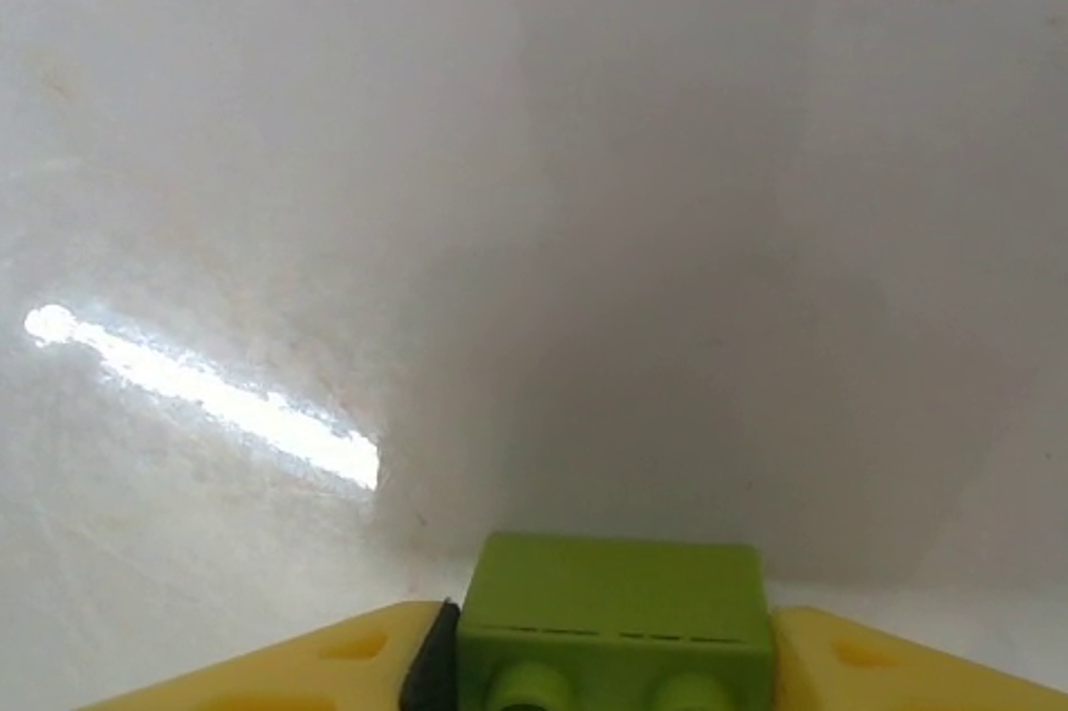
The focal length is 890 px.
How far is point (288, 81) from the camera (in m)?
0.09
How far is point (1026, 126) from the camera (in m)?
0.09
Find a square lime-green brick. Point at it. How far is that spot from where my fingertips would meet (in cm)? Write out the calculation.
Where the fingertips would meet: pixel (609, 645), depth ≈ 9.4 cm
Square lime-green brick: pixel (618, 660), depth ≈ 8.6 cm
Ahead = object depth - fingertip depth = 8.6 - 9.4 = -0.8 cm
Right of the fingertips ≈ 0.1 cm
Down from the fingertips ≈ -0.1 cm
Total distance = sqrt(ahead^2 + right^2 + down^2) = sqrt((-0.8)^2 + 0.1^2 + (-0.1)^2) = 0.8 cm
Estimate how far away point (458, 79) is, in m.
0.09
